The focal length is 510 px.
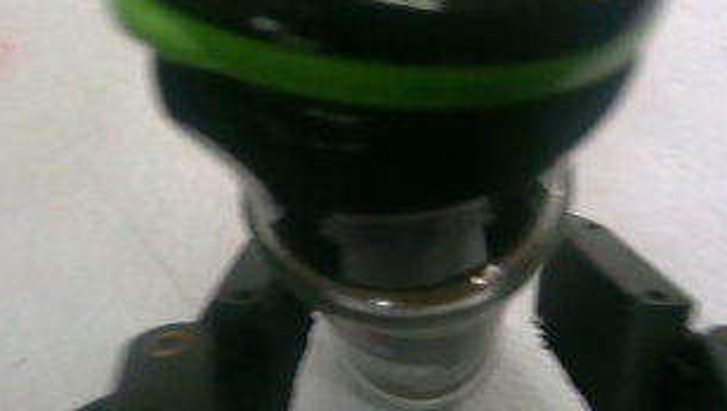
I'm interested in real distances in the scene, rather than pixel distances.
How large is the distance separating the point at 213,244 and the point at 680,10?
0.590 feet

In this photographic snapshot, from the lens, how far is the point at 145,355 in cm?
6.3

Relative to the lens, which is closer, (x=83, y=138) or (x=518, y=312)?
(x=518, y=312)

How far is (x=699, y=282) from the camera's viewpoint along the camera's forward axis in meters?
0.133

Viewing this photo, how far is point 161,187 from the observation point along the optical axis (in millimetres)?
166

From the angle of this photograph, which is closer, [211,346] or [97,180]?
[211,346]

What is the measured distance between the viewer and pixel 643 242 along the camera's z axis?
0.461 feet

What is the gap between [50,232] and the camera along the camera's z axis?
0.162 metres

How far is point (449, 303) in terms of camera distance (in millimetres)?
62

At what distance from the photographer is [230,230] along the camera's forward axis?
15.6cm

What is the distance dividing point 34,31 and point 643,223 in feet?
0.766

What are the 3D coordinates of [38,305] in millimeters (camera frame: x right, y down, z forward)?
(-94, 29, 151)

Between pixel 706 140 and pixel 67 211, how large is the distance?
0.201 meters

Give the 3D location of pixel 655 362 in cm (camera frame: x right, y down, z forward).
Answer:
(4.0, 2.2, 6.8)

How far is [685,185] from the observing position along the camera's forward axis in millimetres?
148

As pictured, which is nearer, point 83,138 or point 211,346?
point 211,346

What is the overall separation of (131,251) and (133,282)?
0.010 m
